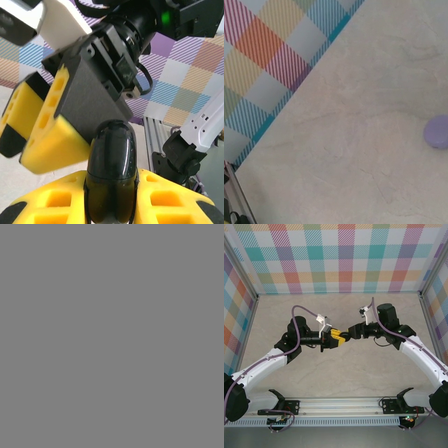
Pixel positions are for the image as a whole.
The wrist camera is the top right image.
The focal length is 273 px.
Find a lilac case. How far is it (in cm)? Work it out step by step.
Pixel: (442, 132)
Endpoints: (436, 148), (446, 115)
Span in the image = sqrt((446 - 436)**2 + (148 - 115)**2) = 34 px
True span ~ 4.9 cm
Distance from the camera = focal length * true span / span in the image = 273 * 4.9 / 34 = 39.3 cm
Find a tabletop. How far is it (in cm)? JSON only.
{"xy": [426, 48], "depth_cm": 48.3}
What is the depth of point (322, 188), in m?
0.49
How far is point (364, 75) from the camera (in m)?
0.56
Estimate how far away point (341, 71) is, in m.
0.61
